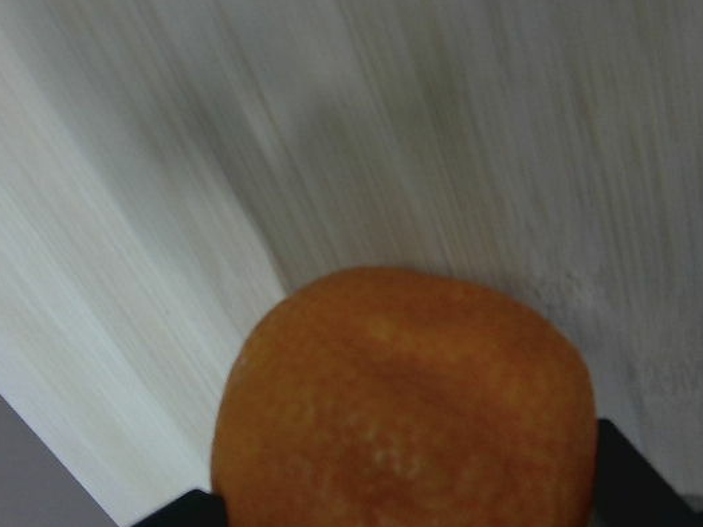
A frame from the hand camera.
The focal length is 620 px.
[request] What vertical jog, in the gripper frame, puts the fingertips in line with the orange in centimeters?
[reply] up: 2.8 cm
